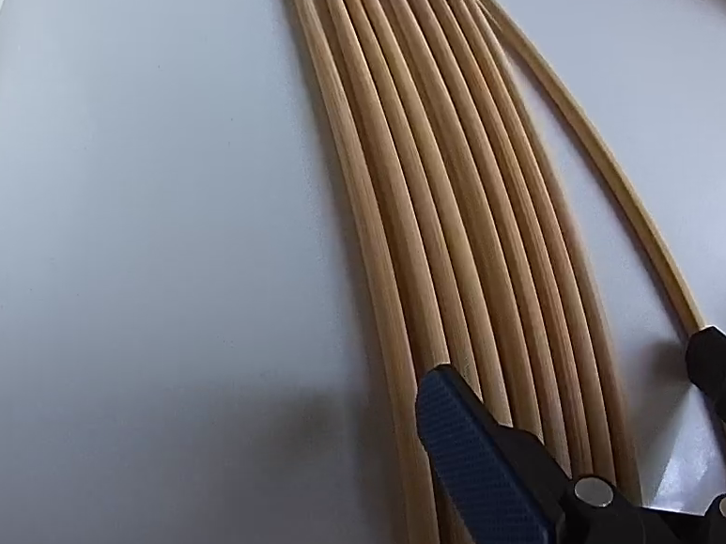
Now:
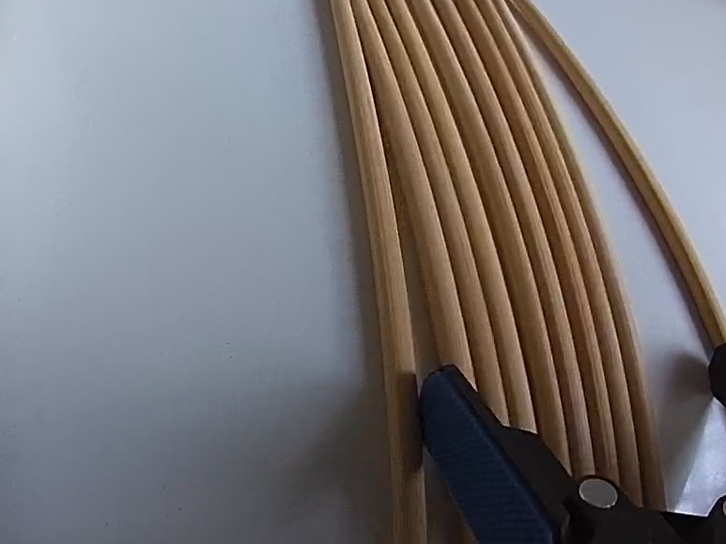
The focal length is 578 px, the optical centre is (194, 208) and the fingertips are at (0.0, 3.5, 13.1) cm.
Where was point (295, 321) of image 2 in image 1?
[290, 322]
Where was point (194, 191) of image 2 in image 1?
[191, 196]
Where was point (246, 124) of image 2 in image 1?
[237, 134]
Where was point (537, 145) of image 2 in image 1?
[512, 151]
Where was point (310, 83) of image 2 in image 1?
[296, 94]
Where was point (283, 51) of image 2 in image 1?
[270, 64]
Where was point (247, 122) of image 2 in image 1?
[238, 132]
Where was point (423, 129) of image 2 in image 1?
[402, 138]
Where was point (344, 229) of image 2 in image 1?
[334, 234]
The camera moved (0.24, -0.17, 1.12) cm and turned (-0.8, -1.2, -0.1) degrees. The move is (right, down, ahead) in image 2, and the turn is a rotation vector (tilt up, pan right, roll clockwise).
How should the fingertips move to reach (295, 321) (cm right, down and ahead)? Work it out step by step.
Same point in image 1: (290, 322)
Lens distortion: small
Without the rotation = (290, 322) rotated by (0.8, 1.2, 0.1) degrees = (302, 314)
Parallax in x = 302 - 295 = 7 px, too small to triangulate
Estimated depth ~ 12.6 cm
Right of the camera = (x - centre x) * depth / focal length = (295 - 194) * 12.6 / 578 = 2.2 cm
Down from the camera = (y - centre y) * depth / focal length = (321 - 208) * 12.6 / 578 = 2.5 cm
Offset = (right, down, depth) - fingertips = (2.2, 2.5, 12.6) - (0.0, 3.5, 13.1) = (2.2, -1.0, -0.5) cm
Would the fingertips close on that exact spot? maybe
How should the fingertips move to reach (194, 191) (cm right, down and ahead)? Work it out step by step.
Same point in image 1: (191, 196)
Lens distortion: too large to triangulate
Estimated depth ~ 14.4 cm
Right of the camera = (x - centre x) * depth / focal length = (194 - 194) * 14.4 / 578 = 0.0 cm
Down from the camera = (y - centre y) * depth / focal length = (191 - 208) * 14.4 / 578 = -0.4 cm
Offset = (right, down, depth) - fingertips = (0.0, -0.4, 14.4) - (0.0, 3.5, 13.1) = (0.0, -3.9, 1.3) cm
Would the fingertips close on that exact spot? no
